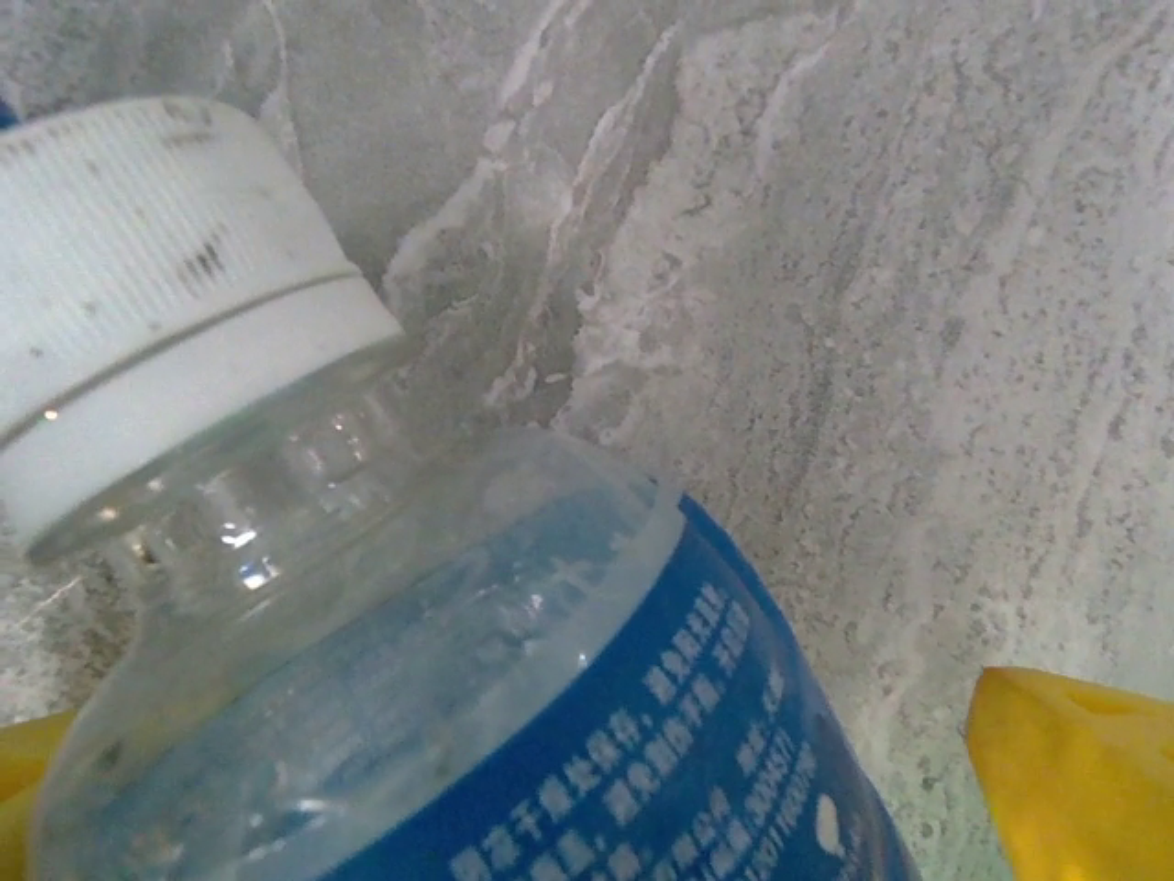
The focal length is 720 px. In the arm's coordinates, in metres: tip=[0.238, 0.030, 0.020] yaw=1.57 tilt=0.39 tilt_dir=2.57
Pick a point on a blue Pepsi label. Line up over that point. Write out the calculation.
Blue Pepsi label: pixel (589, 784)
Spot straight below the gripper: (592, 683)
Error right in the picture ≈ -0.009 m
Error up in the picture ≈ 0.015 m (measured parallel to the ground, though from here the point appears below the landing spot)
Picture right, in the arm's axes = (cos(yaw), sin(yaw)) = (cos(1.57), sin(1.57)) = (0.001, 1.000)
Picture up, in the arm's axes = (-sin(yaw), cos(yaw)) = (-1.000, 0.001)
Move = error right · picture right + error up · picture up = -0.009 · (0.001, 1.000) + 0.015 · (-1.000, 0.001) = (-0.015, -0.009) m
New position = tip + move = (0.238, 0.030) + (-0.015, -0.009) = (0.223, 0.021) m
Length of the move = √((-0.015)² + (-0.009)²) = 0.017 m
Already lined up (within 0.02 m)? 0.017 < 0.02, so yes
